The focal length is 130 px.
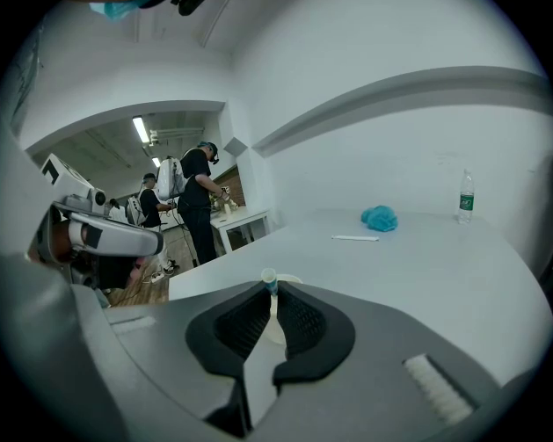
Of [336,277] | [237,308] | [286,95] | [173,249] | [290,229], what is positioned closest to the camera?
[237,308]

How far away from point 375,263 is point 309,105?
1004mm

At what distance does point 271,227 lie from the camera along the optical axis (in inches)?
57.26

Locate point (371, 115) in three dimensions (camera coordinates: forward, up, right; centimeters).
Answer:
(57.4, 63.8, 58.0)

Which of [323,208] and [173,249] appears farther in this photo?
[173,249]

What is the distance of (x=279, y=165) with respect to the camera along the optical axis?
1.330m

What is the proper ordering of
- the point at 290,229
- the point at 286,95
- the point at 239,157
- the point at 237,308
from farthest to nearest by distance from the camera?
the point at 239,157
the point at 286,95
the point at 290,229
the point at 237,308

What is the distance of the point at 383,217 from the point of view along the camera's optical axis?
1.470 feet

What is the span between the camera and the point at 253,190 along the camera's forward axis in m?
1.528

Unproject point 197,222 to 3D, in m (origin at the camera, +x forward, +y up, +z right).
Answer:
(1.240, -0.021, -0.808)

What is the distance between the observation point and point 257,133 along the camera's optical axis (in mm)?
1219

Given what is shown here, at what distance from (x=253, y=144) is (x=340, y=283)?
1.487 m

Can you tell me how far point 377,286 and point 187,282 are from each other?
53.1 centimetres

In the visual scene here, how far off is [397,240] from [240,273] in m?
0.533

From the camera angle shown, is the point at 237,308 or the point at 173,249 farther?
the point at 173,249

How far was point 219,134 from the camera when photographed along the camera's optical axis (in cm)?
210.0

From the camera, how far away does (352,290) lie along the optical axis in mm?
248

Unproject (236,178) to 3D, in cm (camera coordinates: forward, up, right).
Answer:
(217.2, 72.6, -68.1)

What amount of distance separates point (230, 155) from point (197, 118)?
1962 mm

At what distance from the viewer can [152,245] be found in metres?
0.107

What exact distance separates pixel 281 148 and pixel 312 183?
500 millimetres

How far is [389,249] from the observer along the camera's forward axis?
33.0 centimetres
